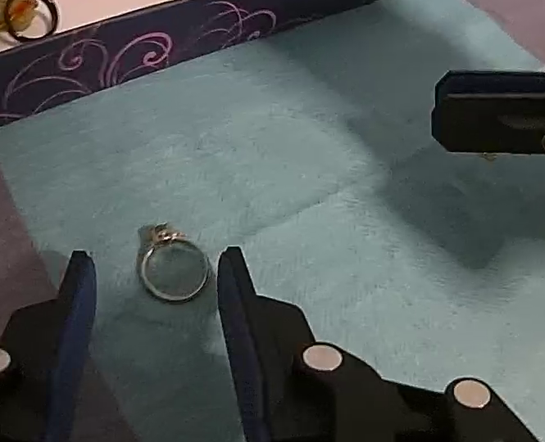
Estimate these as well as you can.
Query: what's the real distance the point at (177, 152) to the point at (179, 394)
(A) 1.7 in
(B) 3.0 in
Result: (B)
Query: Is the point at (394, 259) nearer to the camera than the point at (21, 222), or the other way round?
(A) the point at (21, 222)
(B) the point at (394, 259)
Result: (A)
Query: Which of the two, the point at (193, 191) or the point at (179, 394), is further from the camera?
(A) the point at (179, 394)
(B) the point at (193, 191)
Result: (B)
Query: So how far is the point at (21, 222) from the point at (394, 259)?
(A) 1.8 in
(B) 2.8 in
(C) 4.4 in
Result: (C)
